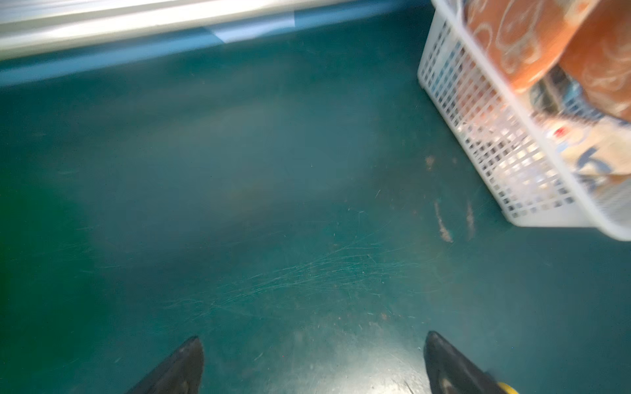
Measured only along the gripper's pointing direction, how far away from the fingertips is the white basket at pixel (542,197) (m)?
Roughly 0.165 m
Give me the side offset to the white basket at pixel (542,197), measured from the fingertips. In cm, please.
Right 26.5 cm
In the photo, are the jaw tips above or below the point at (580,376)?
Above
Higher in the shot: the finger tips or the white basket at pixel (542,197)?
The white basket at pixel (542,197)
